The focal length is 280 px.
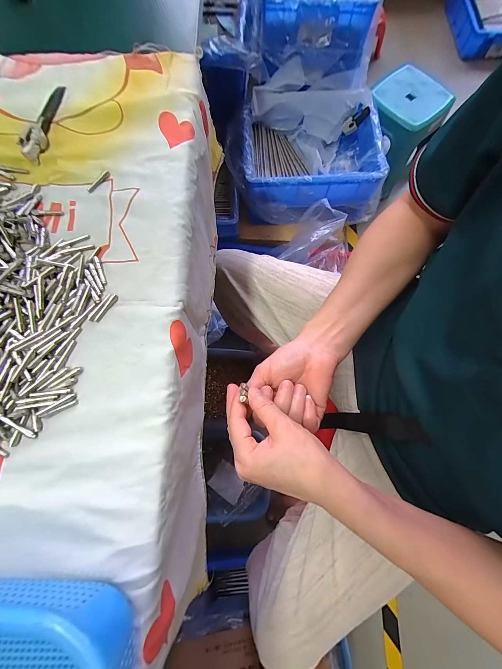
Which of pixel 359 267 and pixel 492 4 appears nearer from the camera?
pixel 359 267

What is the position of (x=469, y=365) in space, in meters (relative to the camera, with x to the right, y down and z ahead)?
(0.150, 0.021, 0.193)

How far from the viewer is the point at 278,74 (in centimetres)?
81.2

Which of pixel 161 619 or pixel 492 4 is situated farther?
pixel 492 4

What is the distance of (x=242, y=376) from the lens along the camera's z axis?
3.001 feet

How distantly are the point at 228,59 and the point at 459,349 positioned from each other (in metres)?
1.00

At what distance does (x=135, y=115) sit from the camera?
0.30 metres

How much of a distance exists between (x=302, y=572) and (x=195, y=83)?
66.6cm

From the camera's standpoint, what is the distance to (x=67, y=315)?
0.25m

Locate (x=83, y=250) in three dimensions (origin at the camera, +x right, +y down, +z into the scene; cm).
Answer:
(-15.8, -8.0, 26.5)

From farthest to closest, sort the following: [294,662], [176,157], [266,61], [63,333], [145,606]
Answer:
[266,61] → [294,662] → [176,157] → [63,333] → [145,606]

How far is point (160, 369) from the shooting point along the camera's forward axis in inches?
9.36

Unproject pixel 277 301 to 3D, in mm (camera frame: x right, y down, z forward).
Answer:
(46, -57, 492)

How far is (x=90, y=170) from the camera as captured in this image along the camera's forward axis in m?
0.29

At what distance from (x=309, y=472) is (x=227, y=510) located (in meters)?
0.72

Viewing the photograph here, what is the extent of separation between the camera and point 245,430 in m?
0.24

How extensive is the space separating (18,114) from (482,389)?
0.51 m

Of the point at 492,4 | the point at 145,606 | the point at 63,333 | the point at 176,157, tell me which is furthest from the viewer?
the point at 492,4

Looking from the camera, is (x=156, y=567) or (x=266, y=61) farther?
(x=266, y=61)

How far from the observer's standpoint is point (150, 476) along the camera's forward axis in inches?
8.56

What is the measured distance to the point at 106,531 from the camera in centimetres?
20.7

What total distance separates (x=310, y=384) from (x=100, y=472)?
198 millimetres

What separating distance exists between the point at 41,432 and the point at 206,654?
0.64 metres
